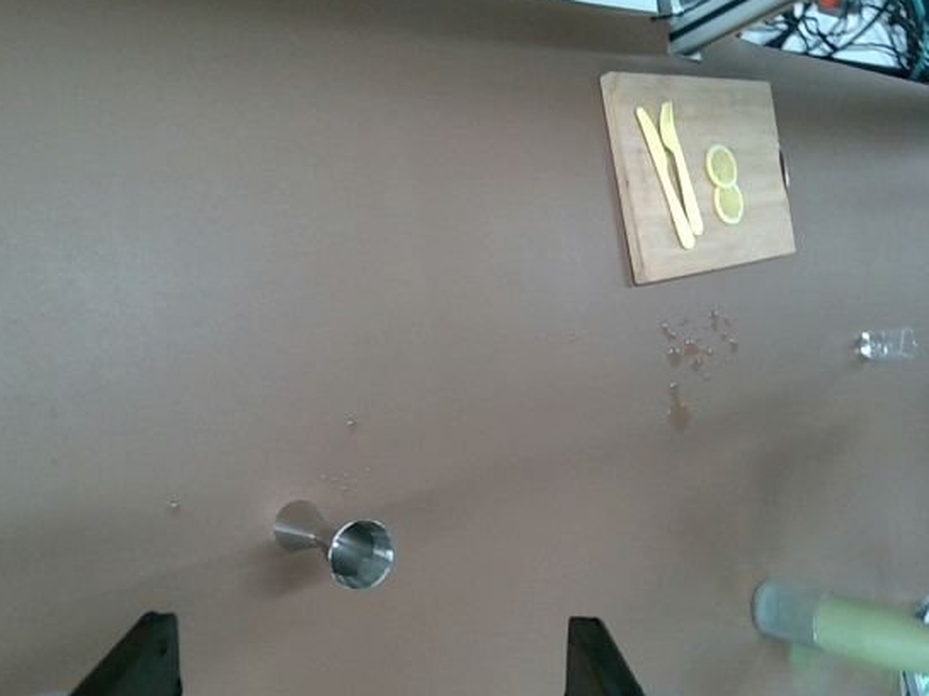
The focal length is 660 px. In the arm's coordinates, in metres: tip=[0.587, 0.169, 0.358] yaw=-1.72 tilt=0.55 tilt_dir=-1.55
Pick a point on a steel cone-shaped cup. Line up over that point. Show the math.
Steel cone-shaped cup: pixel (356, 550)
Going straight down, the gripper lands at: (147, 468)
Gap right in the image ≈ 0.122 m
Gap up in the image ≈ -0.058 m
Image right, in the arm's axes = (cos(yaw), sin(yaw)) = (cos(-1.72), sin(-1.72)) = (-0.149, -0.989)
Image up, in the arm's axes = (-sin(yaw), cos(yaw)) = (0.989, -0.149)
Move = gap right × image right + gap up × image up = 0.122 × (-0.149, -0.989) + (-0.058) × (0.989, -0.149) = (-0.076, -0.112) m
New position = tip + move = (0.587, 0.169) + (-0.076, -0.112) = (0.511, 0.057) m
Length of the move = √((-0.076)² + (-0.112)²) = 0.135 m
Lined up before the move (within 0.02 m)? 0.135 ≥ 0.02, so no
